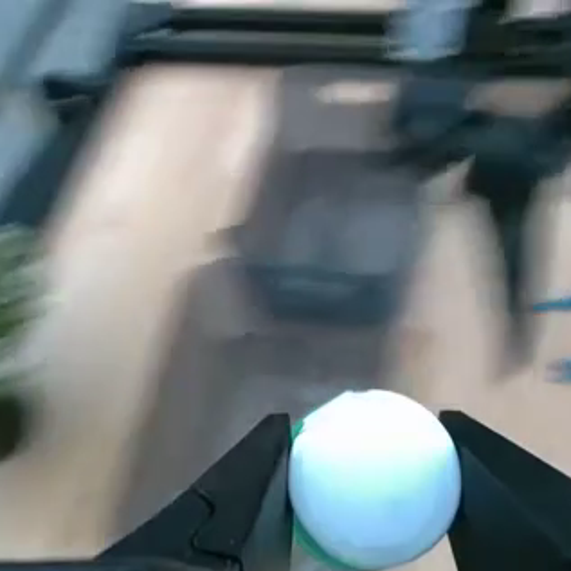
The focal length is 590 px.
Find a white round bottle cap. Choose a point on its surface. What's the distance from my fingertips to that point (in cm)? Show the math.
Where the fingertips would meet: at (361, 432), depth ≈ 11.0 cm
White round bottle cap: at (377, 478), depth ≈ 8.8 cm
Ahead = object depth − fingertip depth = 8.8 − 11.0 = -2.2 cm
Right of the fingertips ≈ 0.0 cm
Down from the fingertips ≈ 0.3 cm
Total distance = √(ahead² + right² + down²) = √((-2.2)² + 0.0² + 0.3²) = 2.2 cm
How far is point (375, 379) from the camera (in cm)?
41.5
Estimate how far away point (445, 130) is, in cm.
21.0
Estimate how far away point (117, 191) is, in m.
0.531
